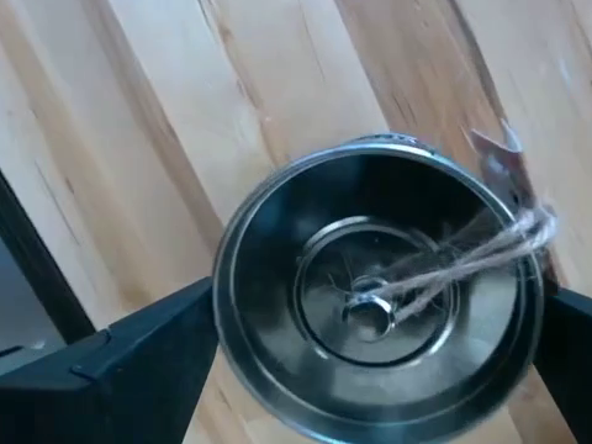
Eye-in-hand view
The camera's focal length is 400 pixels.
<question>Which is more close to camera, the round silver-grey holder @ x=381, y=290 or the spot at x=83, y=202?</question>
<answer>the round silver-grey holder @ x=381, y=290</answer>
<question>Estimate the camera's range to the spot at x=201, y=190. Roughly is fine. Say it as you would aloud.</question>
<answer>nineteen centimetres</answer>
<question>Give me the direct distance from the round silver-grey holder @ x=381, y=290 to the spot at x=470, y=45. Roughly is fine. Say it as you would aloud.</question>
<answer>eleven centimetres</answer>
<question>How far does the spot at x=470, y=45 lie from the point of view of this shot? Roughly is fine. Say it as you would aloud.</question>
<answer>fifteen centimetres</answer>
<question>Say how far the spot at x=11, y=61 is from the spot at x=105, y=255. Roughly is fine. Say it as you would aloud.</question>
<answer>ten centimetres</answer>
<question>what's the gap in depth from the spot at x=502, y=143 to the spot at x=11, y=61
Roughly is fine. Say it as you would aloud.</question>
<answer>five centimetres</answer>
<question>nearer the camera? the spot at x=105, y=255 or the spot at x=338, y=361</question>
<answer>the spot at x=338, y=361</answer>
